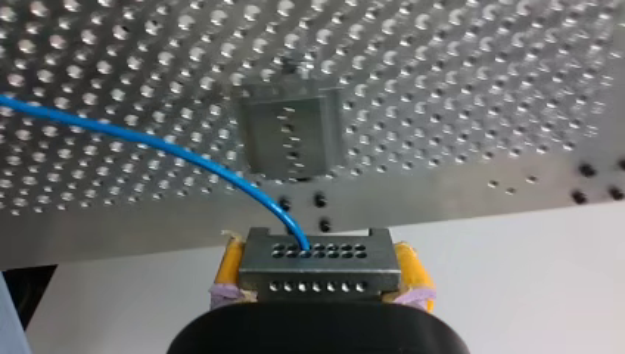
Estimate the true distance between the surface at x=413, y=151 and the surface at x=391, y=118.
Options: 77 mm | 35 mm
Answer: 35 mm
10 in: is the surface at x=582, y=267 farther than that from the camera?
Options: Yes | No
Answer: Yes
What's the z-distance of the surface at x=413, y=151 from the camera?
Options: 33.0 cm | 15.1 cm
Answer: 33.0 cm
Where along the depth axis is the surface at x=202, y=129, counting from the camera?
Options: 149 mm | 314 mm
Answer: 314 mm
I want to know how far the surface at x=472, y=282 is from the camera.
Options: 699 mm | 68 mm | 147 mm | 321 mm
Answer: 699 mm
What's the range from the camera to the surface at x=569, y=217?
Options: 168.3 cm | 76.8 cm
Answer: 76.8 cm
